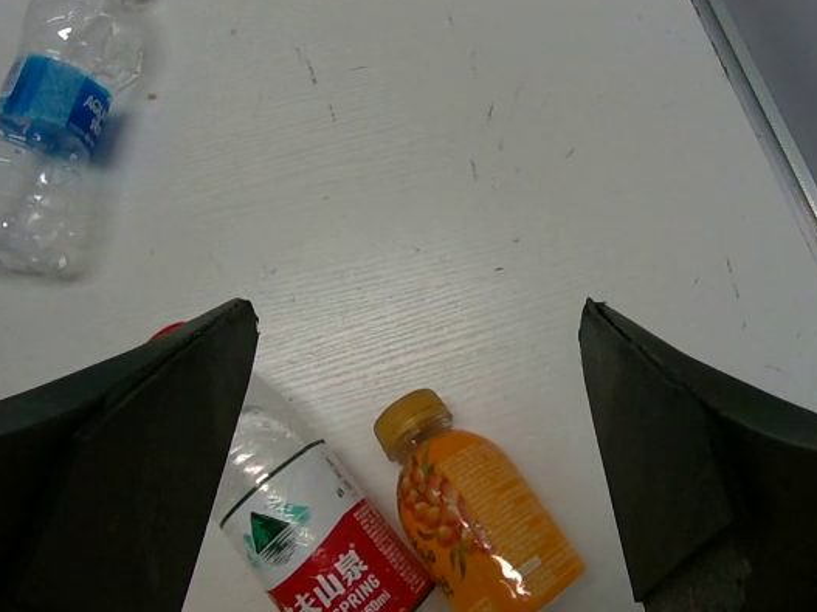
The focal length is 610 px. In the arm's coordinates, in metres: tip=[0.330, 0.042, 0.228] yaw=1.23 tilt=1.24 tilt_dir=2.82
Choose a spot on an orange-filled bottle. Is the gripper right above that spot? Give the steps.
Orange-filled bottle: pixel (495, 550)
Going straight down, the gripper lands at: (444, 400)
Gap right in the picture ≈ 0.024 m
Gap up in the picture ≈ -0.068 m
Picture right, in the arm's axes = (cos(yaw), sin(yaw)) = (cos(1.23), sin(1.23)) = (0.334, 0.942)
Picture up, in the arm's axes = (-sin(yaw), cos(yaw)) = (-0.942, 0.334)
Move = gap right × picture right + gap up × picture up = 0.024 × (0.334, 0.942) + (-0.068) × (-0.942, 0.334) = (0.072, 0.000) m
Goal = tip + move = (0.330, 0.042) + (0.072, 0.000) = (0.402, 0.042) m
Distance to move = √(0.072² + 0.000²) = 0.072 m
Lined up (within 0.02 m)? 0.072 ≥ 0.02, so no
